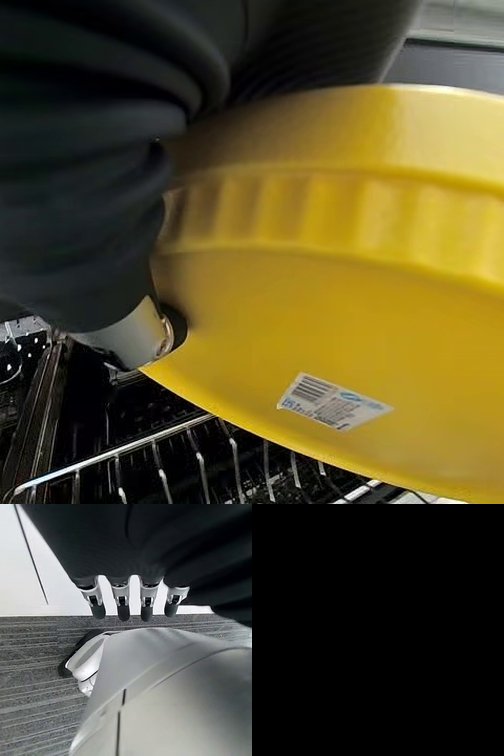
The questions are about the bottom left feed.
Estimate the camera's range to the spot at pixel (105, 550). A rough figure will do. approx. 7 cm
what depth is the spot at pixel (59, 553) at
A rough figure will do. approx. 8 cm
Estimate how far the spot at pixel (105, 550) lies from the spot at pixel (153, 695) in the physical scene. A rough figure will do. approx. 8 cm
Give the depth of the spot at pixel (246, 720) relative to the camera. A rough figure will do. approx. 7 cm
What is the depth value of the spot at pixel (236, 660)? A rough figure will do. approx. 8 cm
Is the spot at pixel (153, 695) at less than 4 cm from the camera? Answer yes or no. no
